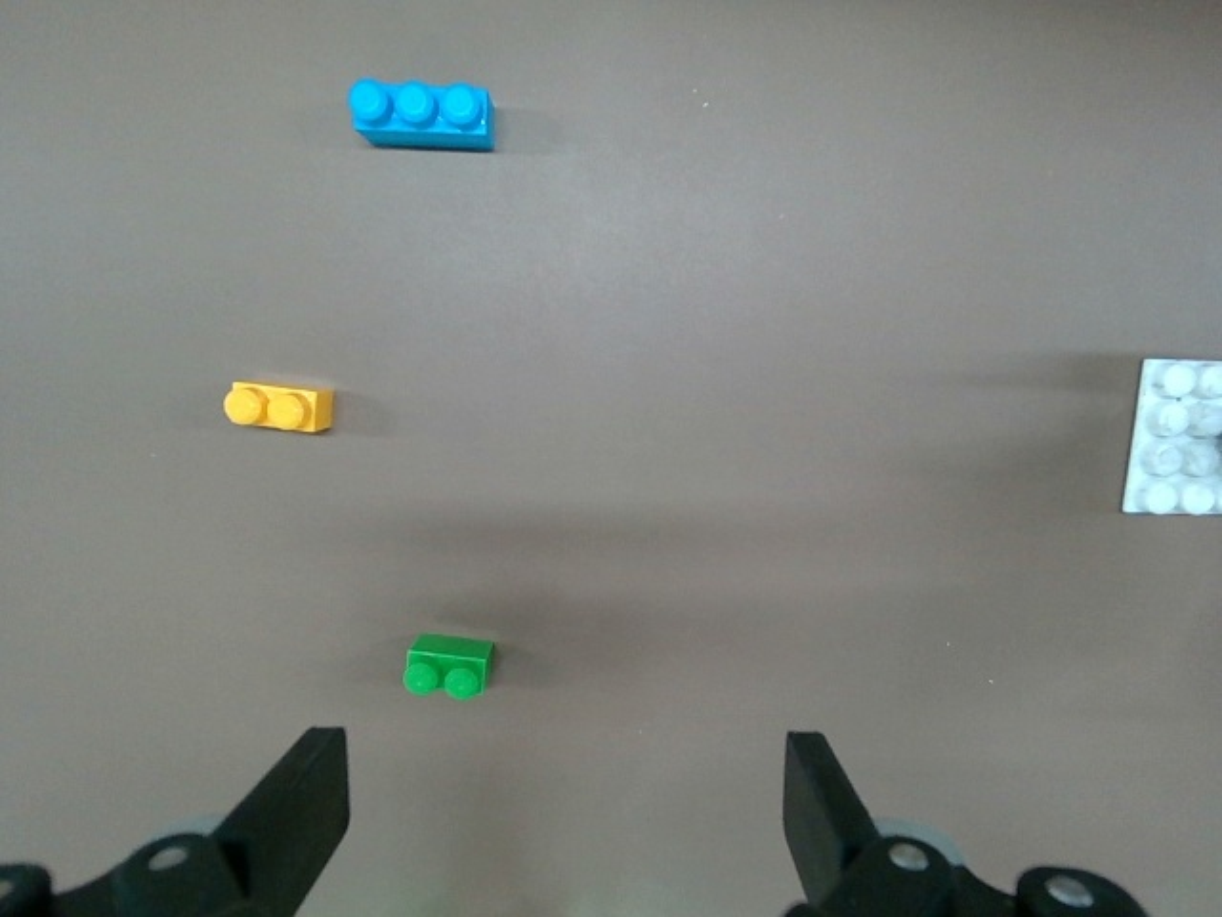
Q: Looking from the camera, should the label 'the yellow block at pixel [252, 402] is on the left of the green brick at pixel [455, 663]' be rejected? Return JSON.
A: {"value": "no"}
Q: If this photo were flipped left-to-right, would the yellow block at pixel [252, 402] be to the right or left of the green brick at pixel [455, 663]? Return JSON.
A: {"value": "right"}
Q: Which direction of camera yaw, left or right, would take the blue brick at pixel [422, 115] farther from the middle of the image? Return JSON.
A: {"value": "right"}
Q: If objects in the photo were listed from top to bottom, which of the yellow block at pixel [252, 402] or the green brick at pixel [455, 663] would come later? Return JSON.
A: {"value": "the green brick"}
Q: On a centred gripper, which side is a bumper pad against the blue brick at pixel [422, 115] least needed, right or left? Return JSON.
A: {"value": "right"}
